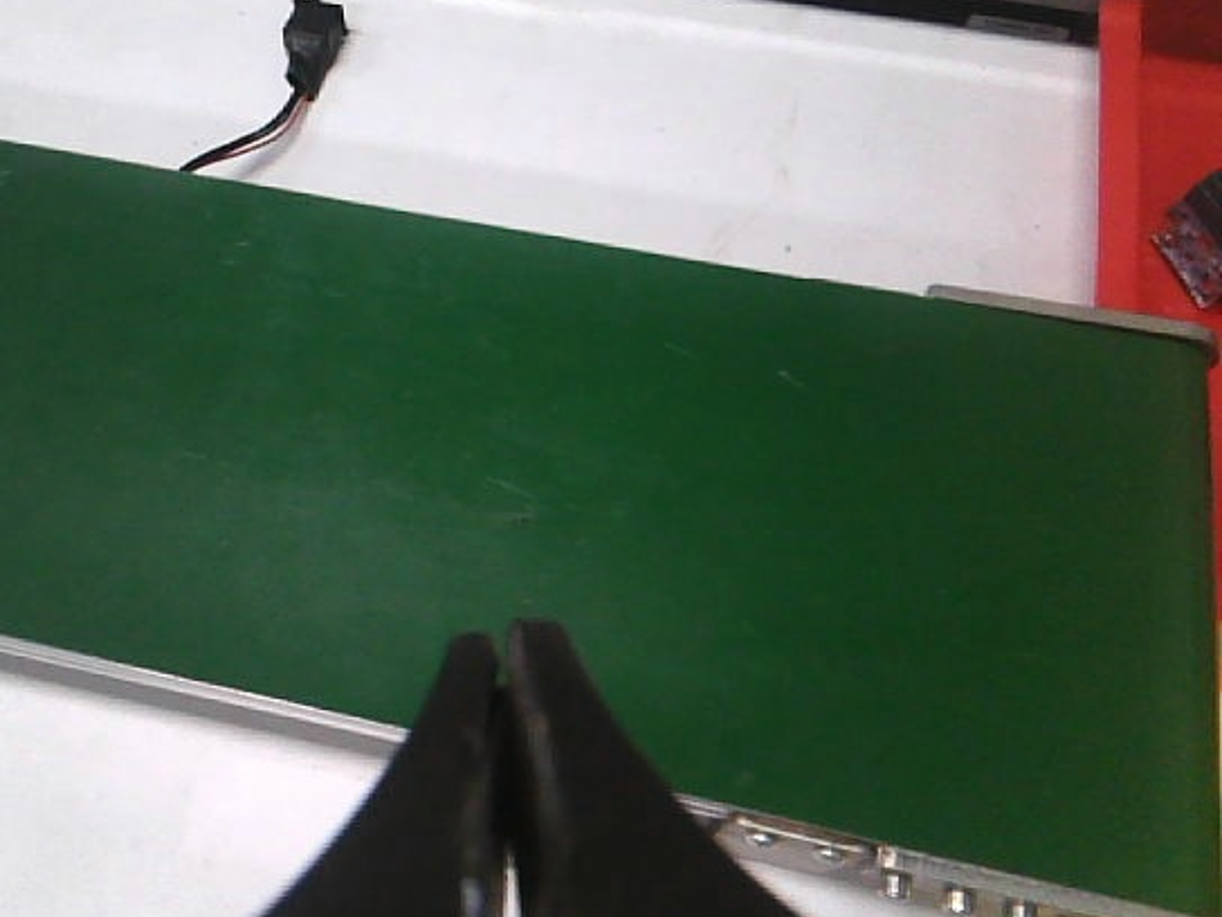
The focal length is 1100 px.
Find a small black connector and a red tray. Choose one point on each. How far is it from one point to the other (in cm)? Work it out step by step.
Small black connector: pixel (315, 30), depth: about 43.9 cm
Red tray: pixel (1164, 3), depth: about 40.7 cm
Difference in the image plane: about 31.5 cm
Depth difference = 43.9 - 40.7 = 3.2 cm
Distance = sqrt(difference in the image plane^2 + depth difference^2) = sqrt(31.5^2 + 3.2^2) = 31.7 cm
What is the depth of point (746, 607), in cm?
28.0
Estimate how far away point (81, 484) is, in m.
0.300
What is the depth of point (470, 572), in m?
0.286
